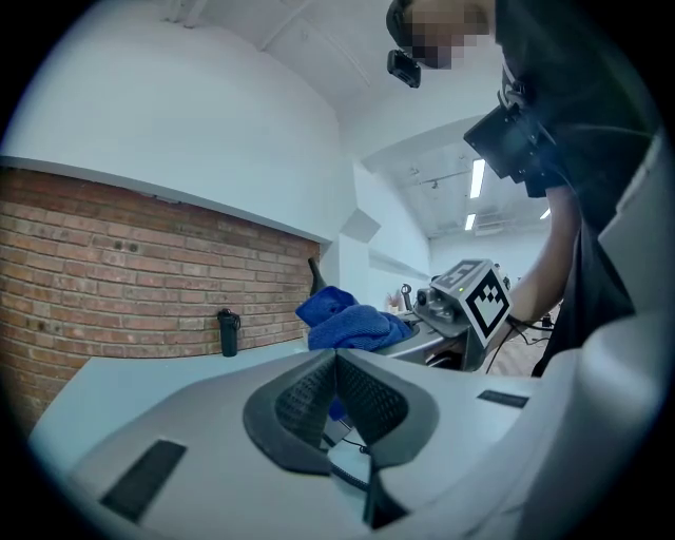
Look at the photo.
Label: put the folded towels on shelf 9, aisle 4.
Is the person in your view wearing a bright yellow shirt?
No, it's dark.
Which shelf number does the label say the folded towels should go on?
Shelf 9
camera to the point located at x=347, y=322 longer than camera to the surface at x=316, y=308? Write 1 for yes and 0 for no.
0
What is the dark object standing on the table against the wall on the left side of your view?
It looks like a black bottle with a loop on its lid.
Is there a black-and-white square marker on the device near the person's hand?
Yes, the device has a black-and-white patterned marker on it.
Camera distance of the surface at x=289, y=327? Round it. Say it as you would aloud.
ninety-three centimetres
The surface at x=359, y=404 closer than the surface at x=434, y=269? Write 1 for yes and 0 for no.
1
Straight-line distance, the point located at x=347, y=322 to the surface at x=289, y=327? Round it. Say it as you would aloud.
ninety centimetres
